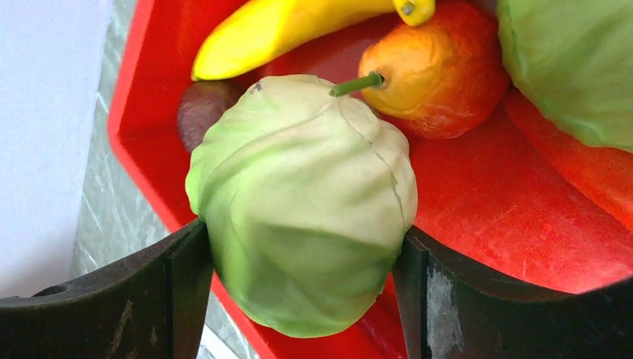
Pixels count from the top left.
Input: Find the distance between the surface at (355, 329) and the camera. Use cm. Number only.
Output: 22
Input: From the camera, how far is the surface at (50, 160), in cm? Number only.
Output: 41
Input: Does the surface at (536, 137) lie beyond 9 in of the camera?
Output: No
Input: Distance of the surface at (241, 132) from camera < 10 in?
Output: Yes
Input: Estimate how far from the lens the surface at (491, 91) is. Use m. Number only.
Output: 0.14
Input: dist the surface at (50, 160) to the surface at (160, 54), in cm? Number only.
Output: 30
